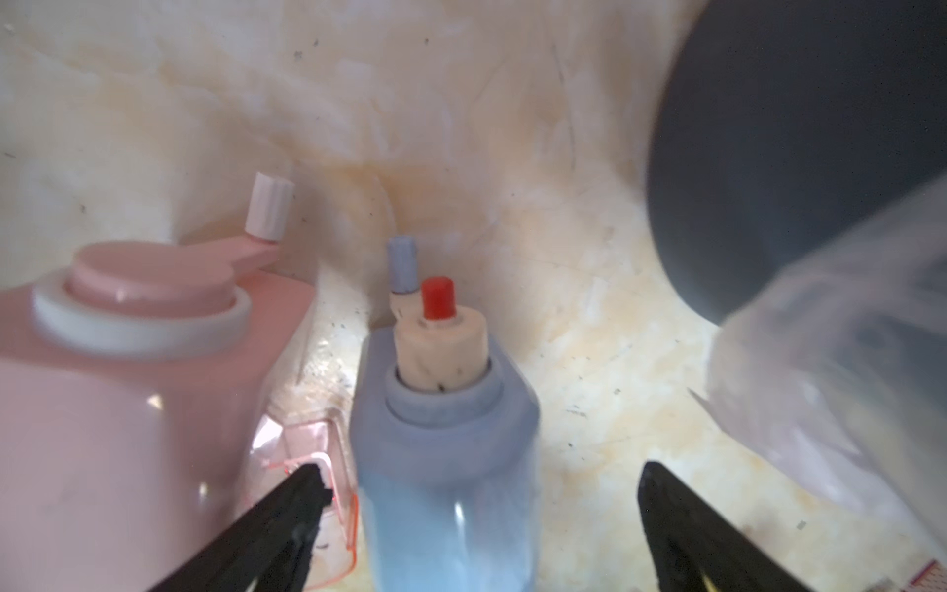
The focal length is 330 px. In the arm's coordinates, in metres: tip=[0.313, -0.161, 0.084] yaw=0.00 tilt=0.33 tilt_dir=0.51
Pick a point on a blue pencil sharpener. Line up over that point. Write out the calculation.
Blue pencil sharpener: pixel (440, 462)
Spot straight below the gripper: (478, 480)
Gap right in the picture: about -0.012 m
Gap up in the picture: about 0.018 m
Picture right, in the arm's axes = (cos(yaw), sin(yaw)) = (cos(0.00), sin(0.00)) = (1.000, 0.000)
Picture up, in the arm's axes = (-sin(yaw), cos(yaw)) = (0.000, 1.000)
Move = gap right * picture right + gap up * picture up = -0.012 * (1.000, 0.000) + 0.018 * (0.000, 1.000) = (-0.012, 0.018) m
New position = tip + move = (0.313, -0.161) + (-0.012, 0.018) = (0.301, -0.143) m
Distance to move = sqrt((-0.012)^2 + 0.018^2) = 0.022 m
Lined up already (within 0.02 m)? 0.022 >= 0.02, so no
